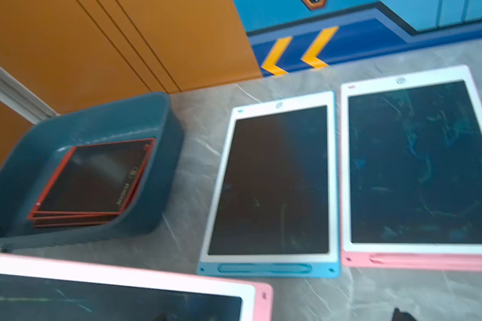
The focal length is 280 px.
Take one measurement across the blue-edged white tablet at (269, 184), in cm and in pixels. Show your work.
Actual size ≈ 19.0 cm
Endpoints: (215, 184), (336, 184)
Size in the image = 336 − 215 = 121 px
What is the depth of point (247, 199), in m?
0.418
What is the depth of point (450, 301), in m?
0.284
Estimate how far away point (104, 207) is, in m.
0.486
